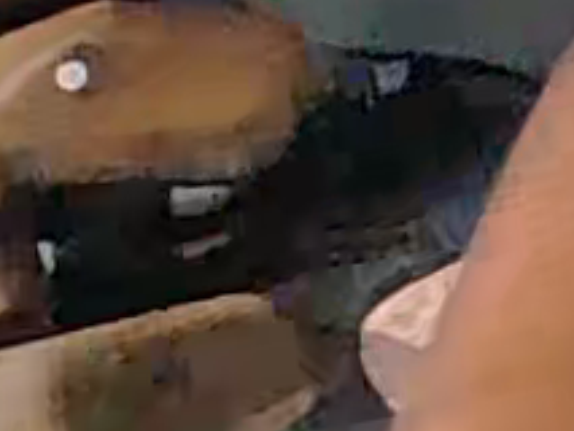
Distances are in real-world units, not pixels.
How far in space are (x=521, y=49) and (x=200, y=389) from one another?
0.235m

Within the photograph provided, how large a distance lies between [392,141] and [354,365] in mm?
133

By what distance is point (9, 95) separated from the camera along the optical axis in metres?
0.630

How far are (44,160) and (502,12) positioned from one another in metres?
0.230

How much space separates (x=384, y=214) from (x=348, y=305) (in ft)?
0.262

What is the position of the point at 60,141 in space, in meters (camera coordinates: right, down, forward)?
(-0.085, -0.028, 0.639)

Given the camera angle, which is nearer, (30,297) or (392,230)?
(30,297)

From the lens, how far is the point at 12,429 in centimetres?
58.3

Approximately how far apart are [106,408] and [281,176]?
150 millimetres

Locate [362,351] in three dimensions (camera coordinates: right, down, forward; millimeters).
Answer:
(29, 51, 629)

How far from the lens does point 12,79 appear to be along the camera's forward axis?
0.633 m

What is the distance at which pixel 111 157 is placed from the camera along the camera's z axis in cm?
65.6

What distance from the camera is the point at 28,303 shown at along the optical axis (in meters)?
0.644

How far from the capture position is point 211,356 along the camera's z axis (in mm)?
603

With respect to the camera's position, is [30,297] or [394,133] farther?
[394,133]

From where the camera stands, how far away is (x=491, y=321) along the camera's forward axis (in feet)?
0.997

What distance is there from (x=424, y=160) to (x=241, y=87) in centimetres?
9.5

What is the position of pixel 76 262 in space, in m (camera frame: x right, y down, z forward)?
(-0.083, 0.019, 0.670)

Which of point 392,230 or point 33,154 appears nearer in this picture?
point 33,154

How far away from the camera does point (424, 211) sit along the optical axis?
0.714 m

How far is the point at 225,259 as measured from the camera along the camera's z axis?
0.689 meters
